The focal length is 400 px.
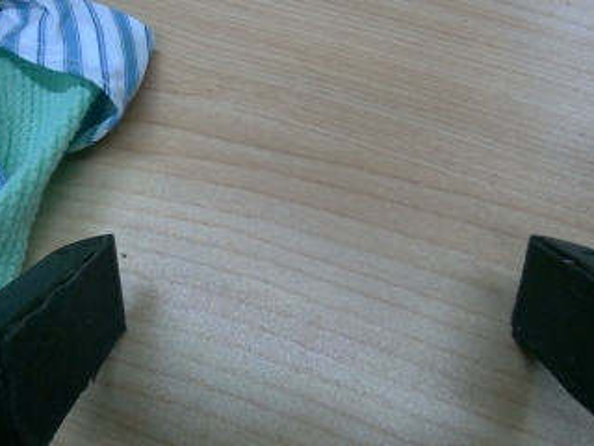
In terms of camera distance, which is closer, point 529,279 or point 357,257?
point 529,279

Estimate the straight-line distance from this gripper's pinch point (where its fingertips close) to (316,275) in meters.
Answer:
0.015

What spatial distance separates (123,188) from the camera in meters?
0.109

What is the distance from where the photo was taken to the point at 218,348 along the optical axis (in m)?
0.091

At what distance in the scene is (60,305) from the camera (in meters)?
0.062

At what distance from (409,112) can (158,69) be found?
81 mm

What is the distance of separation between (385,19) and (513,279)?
0.098 meters

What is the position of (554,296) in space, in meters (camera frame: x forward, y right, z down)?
(0.074, 0.046, 0.013)

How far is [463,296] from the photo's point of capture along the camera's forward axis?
0.322 ft

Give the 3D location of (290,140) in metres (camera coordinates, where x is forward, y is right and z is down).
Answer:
(0.118, -0.002, -0.024)

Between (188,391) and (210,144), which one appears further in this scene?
(210,144)

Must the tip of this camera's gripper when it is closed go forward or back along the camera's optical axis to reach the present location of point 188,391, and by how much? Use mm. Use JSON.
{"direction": "back", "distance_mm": 26}

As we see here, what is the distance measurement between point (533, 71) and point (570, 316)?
0.096 m

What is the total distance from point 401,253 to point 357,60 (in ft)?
0.226

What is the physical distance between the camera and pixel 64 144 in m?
0.102

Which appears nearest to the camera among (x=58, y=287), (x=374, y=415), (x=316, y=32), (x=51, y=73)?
(x=58, y=287)

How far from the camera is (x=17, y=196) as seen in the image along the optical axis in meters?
0.093

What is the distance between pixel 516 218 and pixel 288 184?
0.061m

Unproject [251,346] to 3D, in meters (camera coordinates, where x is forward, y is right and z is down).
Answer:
(0.092, -0.010, 0.028)

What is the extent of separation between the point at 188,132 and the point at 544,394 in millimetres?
111

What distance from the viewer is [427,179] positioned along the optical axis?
113 mm

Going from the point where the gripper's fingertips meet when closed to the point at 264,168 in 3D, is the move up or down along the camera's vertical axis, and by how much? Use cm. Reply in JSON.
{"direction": "up", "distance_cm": 2.2}

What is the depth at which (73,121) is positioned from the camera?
10.4 centimetres

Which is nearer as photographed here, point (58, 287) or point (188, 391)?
point (58, 287)

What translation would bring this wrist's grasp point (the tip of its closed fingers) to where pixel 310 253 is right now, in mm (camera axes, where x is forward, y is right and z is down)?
(-11, -1, 1)

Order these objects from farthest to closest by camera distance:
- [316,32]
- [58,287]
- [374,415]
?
[316,32] > [374,415] > [58,287]

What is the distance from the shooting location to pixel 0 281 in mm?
84
